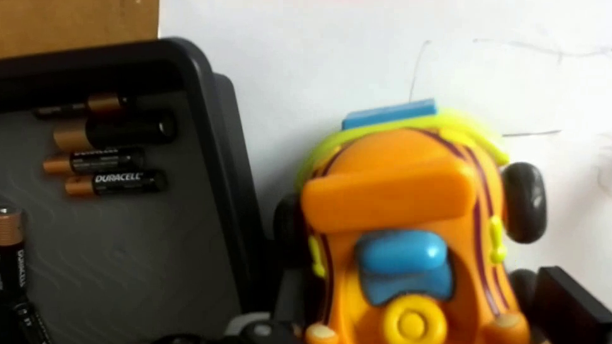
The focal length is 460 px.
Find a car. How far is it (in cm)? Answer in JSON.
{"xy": [401, 210], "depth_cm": 12.9}
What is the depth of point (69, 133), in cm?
19.0
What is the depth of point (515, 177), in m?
0.143
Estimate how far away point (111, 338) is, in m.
0.250
